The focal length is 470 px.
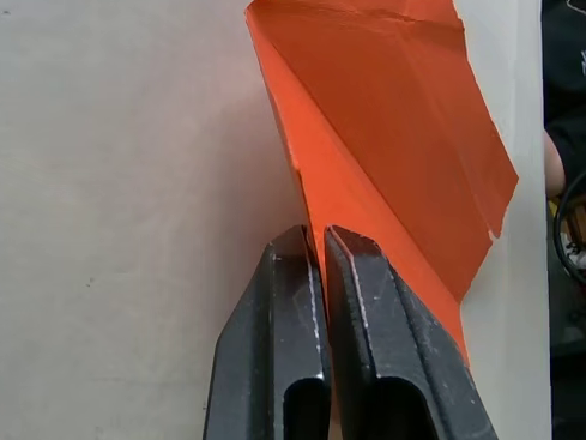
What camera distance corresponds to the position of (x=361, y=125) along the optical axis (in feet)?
0.47

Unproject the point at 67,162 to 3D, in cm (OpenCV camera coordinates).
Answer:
(-4.7, -1.2, 9.7)

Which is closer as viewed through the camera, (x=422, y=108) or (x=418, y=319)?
(x=418, y=319)

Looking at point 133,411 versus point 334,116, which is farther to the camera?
point 334,116

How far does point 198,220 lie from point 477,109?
0.433 ft

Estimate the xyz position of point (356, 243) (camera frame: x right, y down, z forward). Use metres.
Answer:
(0.011, 0.004, 0.082)

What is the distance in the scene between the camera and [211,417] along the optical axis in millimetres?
59

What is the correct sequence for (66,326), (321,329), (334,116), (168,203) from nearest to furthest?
(321,329) → (66,326) → (168,203) → (334,116)

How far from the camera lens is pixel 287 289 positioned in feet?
0.24

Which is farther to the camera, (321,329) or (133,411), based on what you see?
(133,411)

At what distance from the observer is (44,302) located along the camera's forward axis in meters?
0.09

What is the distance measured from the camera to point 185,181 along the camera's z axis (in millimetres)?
115

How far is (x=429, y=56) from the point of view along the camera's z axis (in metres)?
0.16

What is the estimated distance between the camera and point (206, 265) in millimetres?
111

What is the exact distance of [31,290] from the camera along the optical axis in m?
0.09

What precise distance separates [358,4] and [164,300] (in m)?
0.10

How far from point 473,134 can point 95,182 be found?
0.15 meters

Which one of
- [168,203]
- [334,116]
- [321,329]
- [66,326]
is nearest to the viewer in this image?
[321,329]

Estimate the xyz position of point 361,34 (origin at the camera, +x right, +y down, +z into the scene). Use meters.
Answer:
(0.020, -0.055, 0.140)

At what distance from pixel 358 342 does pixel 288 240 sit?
0.03 meters

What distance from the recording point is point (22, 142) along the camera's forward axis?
9.3cm

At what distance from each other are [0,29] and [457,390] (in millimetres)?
110

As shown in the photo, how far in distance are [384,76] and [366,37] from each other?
1.4 cm
